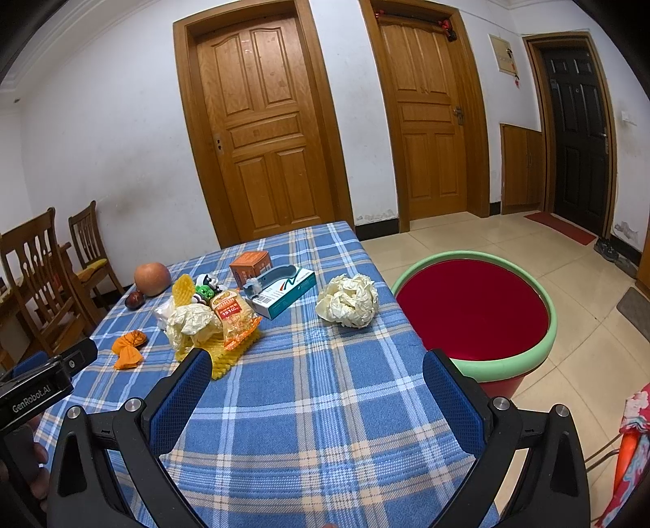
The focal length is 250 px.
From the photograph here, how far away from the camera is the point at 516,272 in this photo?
0.30 meters

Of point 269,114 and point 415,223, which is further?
point 415,223

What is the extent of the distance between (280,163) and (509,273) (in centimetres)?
173.4

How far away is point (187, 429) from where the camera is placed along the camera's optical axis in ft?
0.57

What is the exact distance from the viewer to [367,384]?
0.636 feet

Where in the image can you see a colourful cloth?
(636, 410)

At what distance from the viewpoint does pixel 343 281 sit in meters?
0.26

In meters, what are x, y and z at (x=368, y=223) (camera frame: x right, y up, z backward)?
(0.359, 0.404, -1.797)

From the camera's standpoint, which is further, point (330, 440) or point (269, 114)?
point (269, 114)

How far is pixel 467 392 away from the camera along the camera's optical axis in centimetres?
6.9

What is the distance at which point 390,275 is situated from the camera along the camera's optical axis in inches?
54.74

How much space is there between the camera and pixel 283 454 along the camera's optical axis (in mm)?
150

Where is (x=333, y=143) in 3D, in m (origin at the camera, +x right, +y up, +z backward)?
(0.091, 0.886, -1.490)

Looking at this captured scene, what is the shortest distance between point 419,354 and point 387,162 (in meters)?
1.69

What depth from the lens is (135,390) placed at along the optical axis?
214 mm

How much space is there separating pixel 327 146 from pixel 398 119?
563 mm

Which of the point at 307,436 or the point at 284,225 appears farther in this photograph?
the point at 284,225

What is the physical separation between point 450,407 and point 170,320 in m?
0.27
